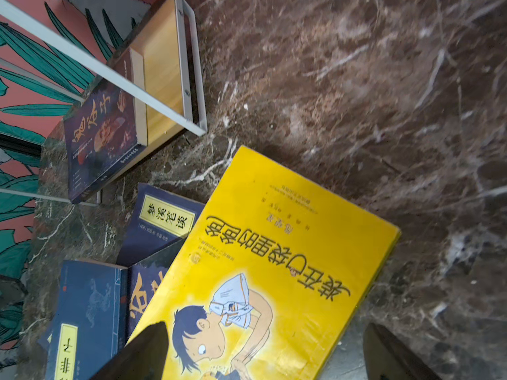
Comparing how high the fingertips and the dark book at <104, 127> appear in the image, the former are lower.
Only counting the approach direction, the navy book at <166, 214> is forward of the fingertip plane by 18.5 cm.
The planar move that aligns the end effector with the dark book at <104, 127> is 23.1 cm to the left and 3.7 cm up.
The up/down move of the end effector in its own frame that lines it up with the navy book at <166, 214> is 4.4 cm down.
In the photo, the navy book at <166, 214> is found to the left of the gripper.
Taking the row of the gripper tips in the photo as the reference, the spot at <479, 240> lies above it.
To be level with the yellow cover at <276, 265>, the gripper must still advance 8.1 cm.
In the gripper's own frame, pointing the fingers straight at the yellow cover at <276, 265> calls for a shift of 1.3 cm to the right and 3.3 cm down.
